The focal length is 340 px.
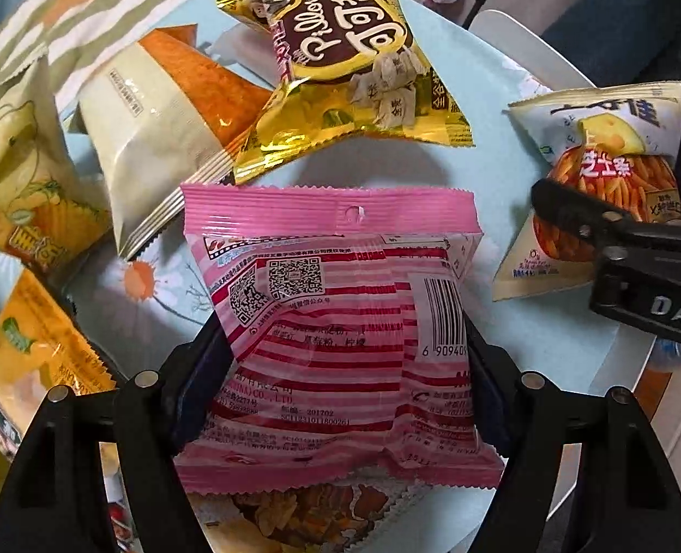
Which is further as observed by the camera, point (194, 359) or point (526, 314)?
point (526, 314)

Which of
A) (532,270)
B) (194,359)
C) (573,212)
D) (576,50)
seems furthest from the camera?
(576,50)

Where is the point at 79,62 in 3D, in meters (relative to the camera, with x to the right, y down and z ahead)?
(-0.472, -0.353, 0.365)

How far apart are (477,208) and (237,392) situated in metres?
0.144

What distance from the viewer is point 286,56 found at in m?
0.087

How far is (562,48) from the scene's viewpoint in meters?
0.297

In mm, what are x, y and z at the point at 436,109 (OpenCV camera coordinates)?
(34, -57, 103)

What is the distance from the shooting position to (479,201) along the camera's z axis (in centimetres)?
16.5

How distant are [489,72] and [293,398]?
211mm

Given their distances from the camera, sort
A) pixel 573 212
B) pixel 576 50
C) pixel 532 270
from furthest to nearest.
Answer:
pixel 576 50 > pixel 532 270 > pixel 573 212

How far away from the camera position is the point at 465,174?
0.545 feet

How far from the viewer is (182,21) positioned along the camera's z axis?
177 millimetres

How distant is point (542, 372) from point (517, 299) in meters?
0.045

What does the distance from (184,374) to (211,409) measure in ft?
0.057

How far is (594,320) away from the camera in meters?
0.158

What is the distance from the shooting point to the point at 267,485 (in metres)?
0.087

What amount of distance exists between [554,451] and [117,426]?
8.9 centimetres

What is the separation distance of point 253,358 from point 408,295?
46mm

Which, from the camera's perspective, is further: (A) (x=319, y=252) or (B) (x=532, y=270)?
(B) (x=532, y=270)

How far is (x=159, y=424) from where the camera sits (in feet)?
0.212

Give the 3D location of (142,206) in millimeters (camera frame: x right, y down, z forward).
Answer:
(-85, -27, 123)

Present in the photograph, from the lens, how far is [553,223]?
0.114 m
